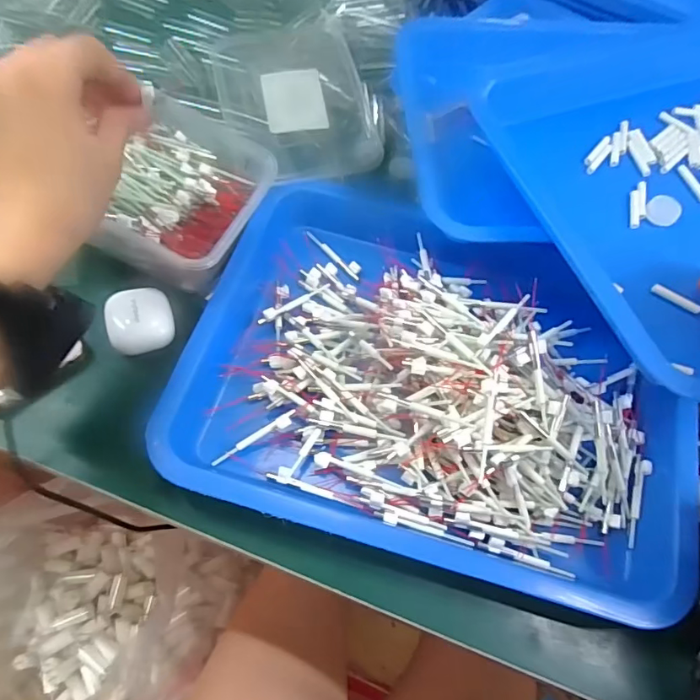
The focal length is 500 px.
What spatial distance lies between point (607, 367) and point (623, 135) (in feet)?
0.56

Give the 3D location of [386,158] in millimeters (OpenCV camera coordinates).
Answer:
(31, -163, 468)

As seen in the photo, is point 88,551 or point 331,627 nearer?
point 331,627

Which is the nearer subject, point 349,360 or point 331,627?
point 349,360

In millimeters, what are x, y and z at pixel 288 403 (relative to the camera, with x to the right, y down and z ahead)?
(-42, 39, 336)

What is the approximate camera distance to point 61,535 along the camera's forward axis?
28.44 inches

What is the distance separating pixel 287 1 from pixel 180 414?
1.586 feet

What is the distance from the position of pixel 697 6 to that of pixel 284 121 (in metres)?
0.38

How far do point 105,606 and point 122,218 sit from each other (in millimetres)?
566

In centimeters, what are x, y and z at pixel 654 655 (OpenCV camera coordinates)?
(18.3, 18.6, 28.3)

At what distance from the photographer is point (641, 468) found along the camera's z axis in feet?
1.07

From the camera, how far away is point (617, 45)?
0.45 meters

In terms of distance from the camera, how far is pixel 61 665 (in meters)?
0.59

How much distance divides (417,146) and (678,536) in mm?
300

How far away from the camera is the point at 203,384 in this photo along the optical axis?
330 mm

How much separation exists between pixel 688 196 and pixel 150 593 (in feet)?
2.45

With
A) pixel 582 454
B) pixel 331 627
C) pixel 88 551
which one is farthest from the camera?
pixel 88 551

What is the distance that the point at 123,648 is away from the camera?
612 millimetres

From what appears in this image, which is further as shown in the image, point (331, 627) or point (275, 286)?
point (331, 627)

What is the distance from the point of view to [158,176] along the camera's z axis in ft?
1.23

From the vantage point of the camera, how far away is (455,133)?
37.5 cm

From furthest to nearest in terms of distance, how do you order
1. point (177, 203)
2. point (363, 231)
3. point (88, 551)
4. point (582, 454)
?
point (88, 551) > point (363, 231) > point (177, 203) > point (582, 454)

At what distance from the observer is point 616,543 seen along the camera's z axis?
307 mm
